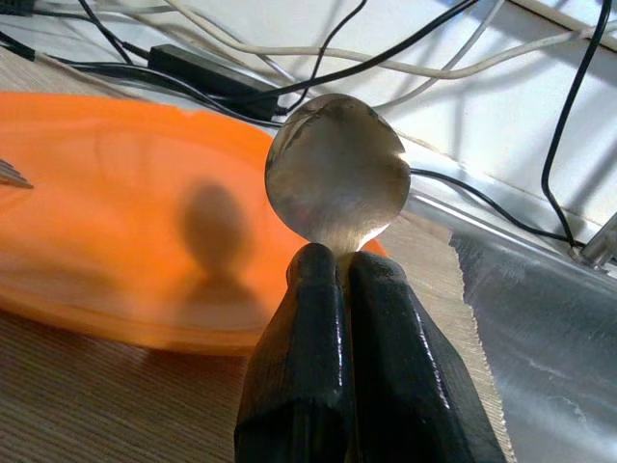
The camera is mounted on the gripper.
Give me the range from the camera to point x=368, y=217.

around 0.111 m

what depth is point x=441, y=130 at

around 0.468 m

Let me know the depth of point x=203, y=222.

around 0.197 m

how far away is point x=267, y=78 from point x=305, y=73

around 0.044 m

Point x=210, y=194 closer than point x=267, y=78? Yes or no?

yes

